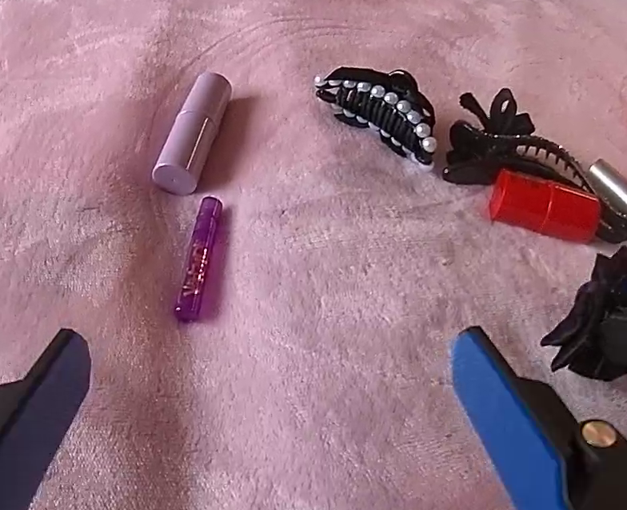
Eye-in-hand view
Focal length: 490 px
<question>Please estimate how far the purple tube located at 199,259 lies from the surface at 468,386. Answer in inches. A rough figure will do.</question>
<answer>5</answer>
<question>Distance of the surface at 267,266 relative to the surface at 341,429, in inches? A rough figure will do.</question>
<answer>3</answer>
<question>The surface at 318,215 is how far from the camera, in inches? A rough figure will do.</question>
<answer>8</answer>
<question>At what distance from the camera does the purple tube located at 199,259 appear, in inches? A rough figure will do.</question>
<answer>8</answer>
<question>If you measured from the camera, would the surface at 341,429 or the surface at 267,266 be closer?</question>
<answer>surface at 341,429</answer>
<question>Find the depth of the surface at 27,387. Answer in inches. A rough figure will do.</question>
<answer>3</answer>
